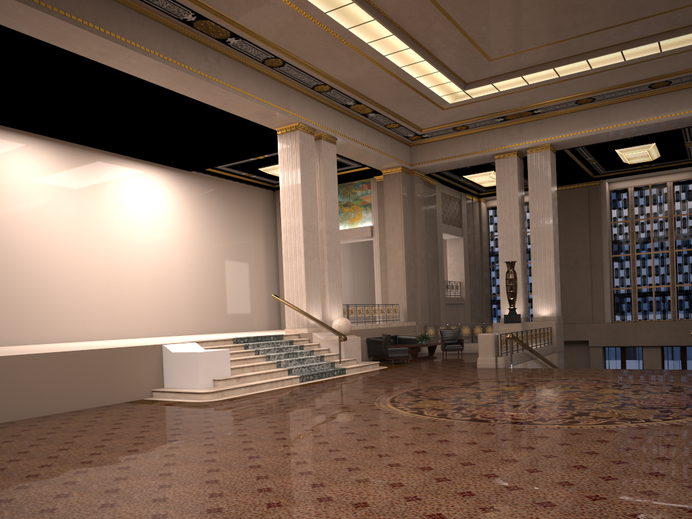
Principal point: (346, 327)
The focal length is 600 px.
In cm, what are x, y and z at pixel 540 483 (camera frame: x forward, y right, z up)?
(450, 147, -118)

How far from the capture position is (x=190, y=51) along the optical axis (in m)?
12.0

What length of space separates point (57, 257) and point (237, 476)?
42.2 feet

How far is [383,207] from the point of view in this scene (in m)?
21.3

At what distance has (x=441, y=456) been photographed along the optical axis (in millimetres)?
5481

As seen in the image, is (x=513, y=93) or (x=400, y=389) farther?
(x=513, y=93)

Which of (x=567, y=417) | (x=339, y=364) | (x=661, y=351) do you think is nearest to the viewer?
(x=567, y=417)

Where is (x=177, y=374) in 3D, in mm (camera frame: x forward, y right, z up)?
(10958, -3103, -863)

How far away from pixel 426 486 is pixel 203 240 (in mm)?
16941

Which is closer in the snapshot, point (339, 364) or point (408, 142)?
point (339, 364)

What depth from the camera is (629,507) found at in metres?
3.88

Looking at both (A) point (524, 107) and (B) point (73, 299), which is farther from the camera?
(A) point (524, 107)

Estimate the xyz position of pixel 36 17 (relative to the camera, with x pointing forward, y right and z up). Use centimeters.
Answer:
(959, -498, 499)

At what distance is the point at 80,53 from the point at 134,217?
7.18 meters

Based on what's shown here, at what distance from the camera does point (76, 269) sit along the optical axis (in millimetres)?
16095

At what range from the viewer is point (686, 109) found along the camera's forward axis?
52.7ft

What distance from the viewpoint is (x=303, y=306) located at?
50.5ft

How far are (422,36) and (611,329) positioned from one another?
586 inches

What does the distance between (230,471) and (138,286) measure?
13.8m

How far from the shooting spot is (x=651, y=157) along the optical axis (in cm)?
2018

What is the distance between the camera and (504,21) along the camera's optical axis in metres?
12.6

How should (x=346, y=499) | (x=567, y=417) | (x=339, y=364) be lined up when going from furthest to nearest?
(x=339, y=364), (x=567, y=417), (x=346, y=499)

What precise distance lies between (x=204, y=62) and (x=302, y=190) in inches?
158
